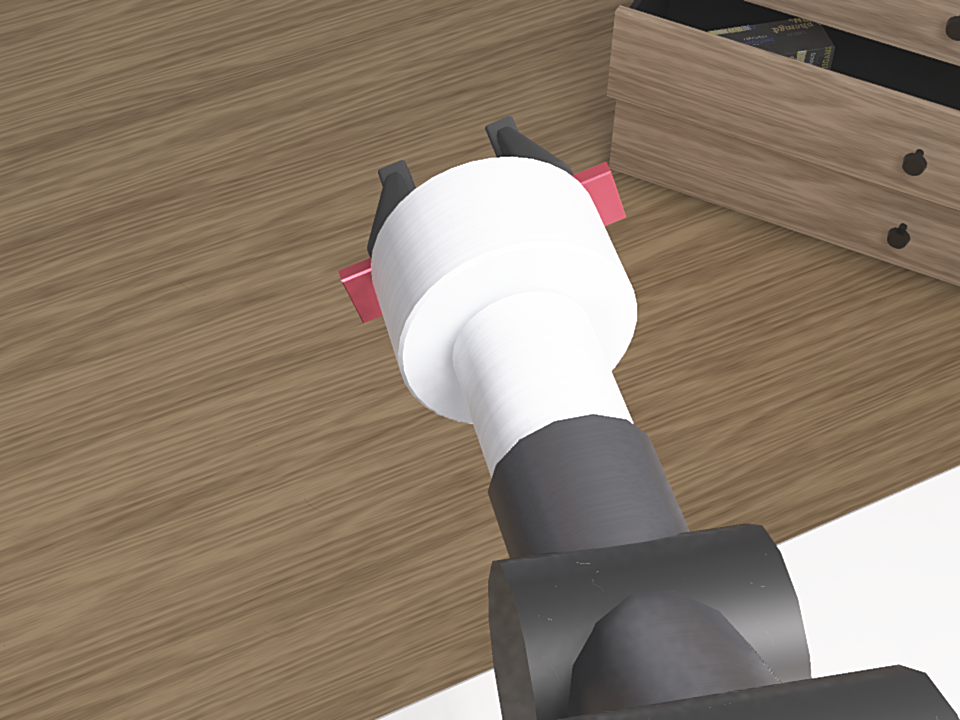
- Let me check the distance from the point at [555, 540] to the point at [56, 402]. (in inches) Roughly is fine. Don't use digits.
- sixty-six inches
- What's the distance between the point at [452, 247] and the point at [601, 275] in inches? Roughly is fine. Don't use digits.
- two inches
- Please compare the point at [555, 540] and the point at [56, 402] and say which is nearer to the camera.
- the point at [555, 540]
- Distance from the point at [439, 162] to the point at [715, 643] in inches? Roughly is fine. Don't use digits.
- seventy-nine inches
